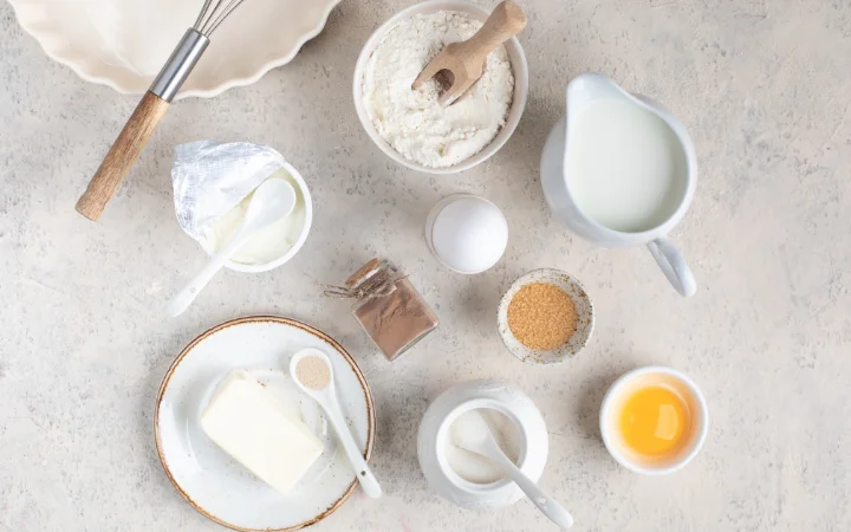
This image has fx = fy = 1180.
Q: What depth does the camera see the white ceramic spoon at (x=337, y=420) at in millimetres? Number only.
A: 737
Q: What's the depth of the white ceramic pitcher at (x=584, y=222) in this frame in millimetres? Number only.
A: 660
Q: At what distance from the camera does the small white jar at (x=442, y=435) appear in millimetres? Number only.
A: 710
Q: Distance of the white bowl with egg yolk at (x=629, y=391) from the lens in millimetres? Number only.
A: 752
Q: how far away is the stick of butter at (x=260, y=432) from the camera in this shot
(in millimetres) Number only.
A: 730
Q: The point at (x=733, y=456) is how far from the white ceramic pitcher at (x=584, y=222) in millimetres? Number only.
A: 212
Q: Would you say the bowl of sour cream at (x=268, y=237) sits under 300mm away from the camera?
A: no
